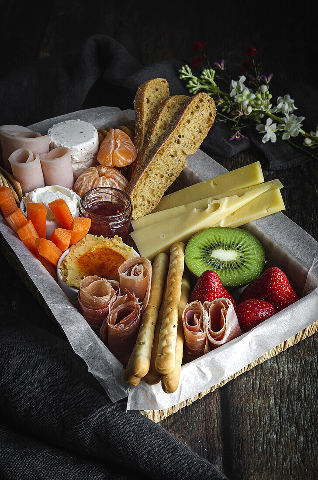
Input: What is the distance between the camera and the grissini breadstick located at (171, 311)?
a. 25 centimetres
b. 45 centimetres
Output: b.
Input: How far from the camera would you say the kiwi half located at (226, 254) is?
a. 156 centimetres
b. 52 centimetres
c. 30 centimetres
d. 90 centimetres
Output: b.
Input: Distance, the swiss cheese slice located at (195, 204) to the grissini breadstick located at (171, 311)?
a. 25 centimetres
b. 49 centimetres
c. 12 centimetres
Output: c.
